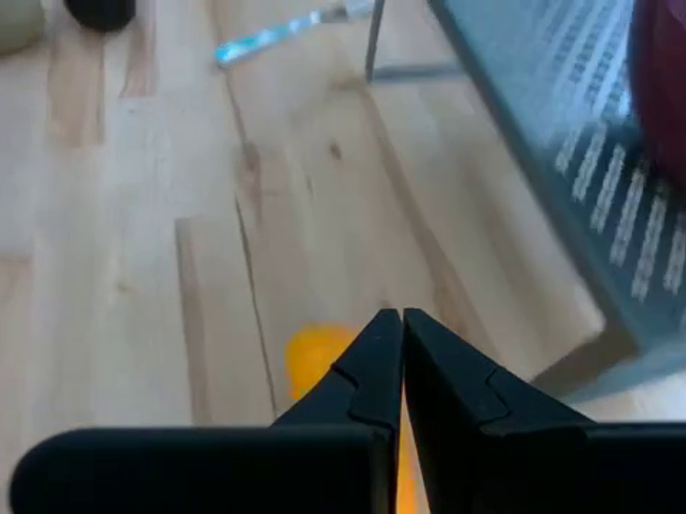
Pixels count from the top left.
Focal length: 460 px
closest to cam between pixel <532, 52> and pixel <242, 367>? Pixel <532, 52>
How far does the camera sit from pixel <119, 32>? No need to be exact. 43 cm
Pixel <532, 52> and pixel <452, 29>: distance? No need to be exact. 5 cm
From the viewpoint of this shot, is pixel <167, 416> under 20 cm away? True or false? False
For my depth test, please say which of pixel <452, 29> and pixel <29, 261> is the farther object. Pixel <29, 261>
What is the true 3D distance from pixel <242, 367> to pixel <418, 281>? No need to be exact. 13 cm
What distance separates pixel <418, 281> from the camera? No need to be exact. 32 cm
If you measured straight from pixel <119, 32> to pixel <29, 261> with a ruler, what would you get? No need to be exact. 24 cm
